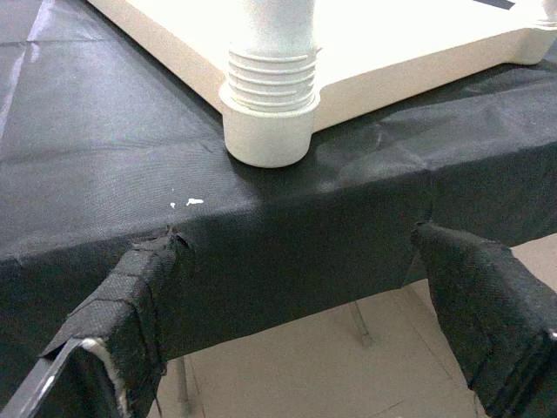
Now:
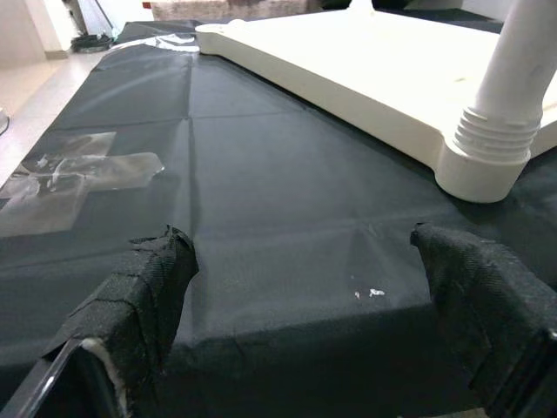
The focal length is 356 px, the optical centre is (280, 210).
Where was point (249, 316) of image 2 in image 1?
[44, 236]
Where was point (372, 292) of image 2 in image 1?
[190, 201]
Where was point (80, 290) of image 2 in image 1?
out of view
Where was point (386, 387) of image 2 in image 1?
[218, 297]
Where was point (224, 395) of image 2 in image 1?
[24, 325]
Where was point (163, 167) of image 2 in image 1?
out of view
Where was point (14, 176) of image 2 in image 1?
out of view
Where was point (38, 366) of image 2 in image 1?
on the gripper
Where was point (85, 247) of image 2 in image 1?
out of view
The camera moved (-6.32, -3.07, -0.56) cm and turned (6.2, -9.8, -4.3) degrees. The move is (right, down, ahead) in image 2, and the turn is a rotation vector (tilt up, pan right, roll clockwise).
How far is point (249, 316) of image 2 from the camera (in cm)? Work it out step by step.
Match in image 1: (44, 236)
Lens distortion: small
With the camera's turn undone = (44, 236) rotated by (-6.2, 9.8, 4.3) degrees = (119, 257)
Shift in x = 119 - 249 = -130 px
Pixels from centre = 119 - 280 = -161 px
Depth = (focal length × move right - pixels from centre × move ahead) / shift = (356 × (-6.32) - (-161) × (-0.56)) / (-130) = (-2249.92 - 90.16) / (-130) = -2340.08 / (-130) = 18.0 cm
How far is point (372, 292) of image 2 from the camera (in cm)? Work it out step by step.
Match in image 1: (190, 201)
Lens distortion: small
With the camera's turn undone = (190, 201) rotated by (-6.2, 9.8, 4.3) degrees = (252, 235)
Shift in x = 252 - 372 = -120 px
Pixels from centre = 252 - 280 = -28 px
Depth = (focal length × move right - pixels from centre × move ahead) / shift = (356 × (-6.32) - (-28) × (-0.56)) / (-120) = (-2249.92 - 15.68) / (-120) = -2265.6 / (-120) = 18.9 cm
